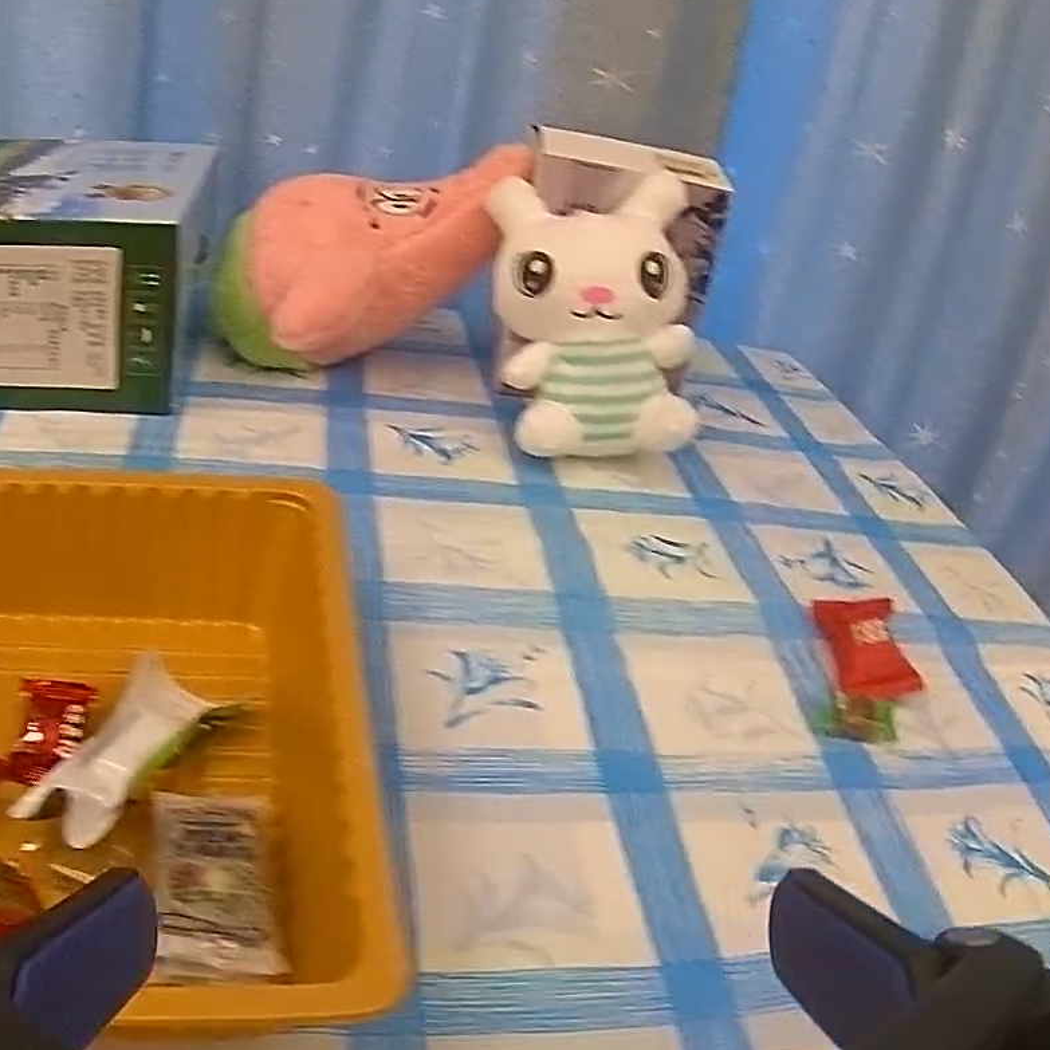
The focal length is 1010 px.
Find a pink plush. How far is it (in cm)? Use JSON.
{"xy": [338, 258], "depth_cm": 63.0}
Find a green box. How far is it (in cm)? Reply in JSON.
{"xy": [39, 276], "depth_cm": 54.2}
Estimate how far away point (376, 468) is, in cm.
60.4
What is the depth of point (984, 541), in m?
0.960
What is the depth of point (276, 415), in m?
0.636
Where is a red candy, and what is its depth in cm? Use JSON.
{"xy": [55, 724], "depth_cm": 37.6}
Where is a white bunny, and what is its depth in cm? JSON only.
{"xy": [592, 288], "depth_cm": 59.1}
